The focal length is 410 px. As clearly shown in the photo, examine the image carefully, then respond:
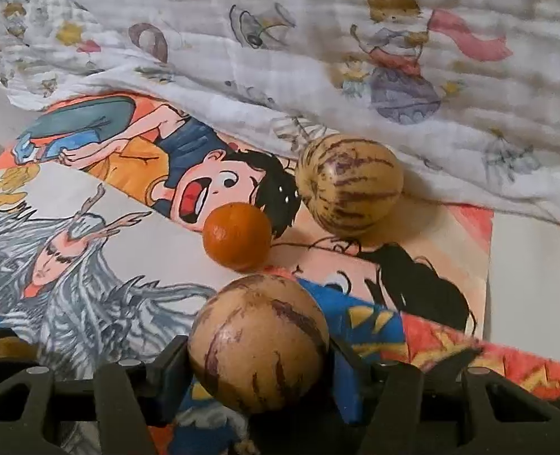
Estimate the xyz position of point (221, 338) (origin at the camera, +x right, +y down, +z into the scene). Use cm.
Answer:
(-1.7, 3.2, 11.9)

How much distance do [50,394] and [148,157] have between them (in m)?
0.220

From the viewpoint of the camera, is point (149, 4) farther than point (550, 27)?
Yes

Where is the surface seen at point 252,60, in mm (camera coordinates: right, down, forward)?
(-16, -103, 245)

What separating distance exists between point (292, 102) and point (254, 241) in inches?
3.74

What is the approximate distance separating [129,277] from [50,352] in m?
0.057

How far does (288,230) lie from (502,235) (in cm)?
12.0

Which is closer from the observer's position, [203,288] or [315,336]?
[315,336]

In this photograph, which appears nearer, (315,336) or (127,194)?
(315,336)

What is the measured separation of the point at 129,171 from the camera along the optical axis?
0.268m

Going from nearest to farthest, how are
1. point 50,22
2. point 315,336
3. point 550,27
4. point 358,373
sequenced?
point 358,373 < point 315,336 < point 550,27 < point 50,22

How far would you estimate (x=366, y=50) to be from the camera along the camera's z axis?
20.5 cm

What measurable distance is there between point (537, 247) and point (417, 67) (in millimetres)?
117

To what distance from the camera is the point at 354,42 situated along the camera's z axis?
20.5 centimetres

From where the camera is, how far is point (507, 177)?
0.211 meters

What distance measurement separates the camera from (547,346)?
0.162 m

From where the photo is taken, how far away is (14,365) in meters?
0.141

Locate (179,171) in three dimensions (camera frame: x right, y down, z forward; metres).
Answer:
(-0.065, -0.036, 0.266)

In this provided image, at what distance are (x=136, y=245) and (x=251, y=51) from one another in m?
0.134

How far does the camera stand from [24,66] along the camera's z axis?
393mm

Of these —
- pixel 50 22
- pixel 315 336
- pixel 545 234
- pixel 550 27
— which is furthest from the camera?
pixel 50 22

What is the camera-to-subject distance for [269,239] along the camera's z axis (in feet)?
0.679

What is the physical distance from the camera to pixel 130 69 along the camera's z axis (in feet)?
1.020
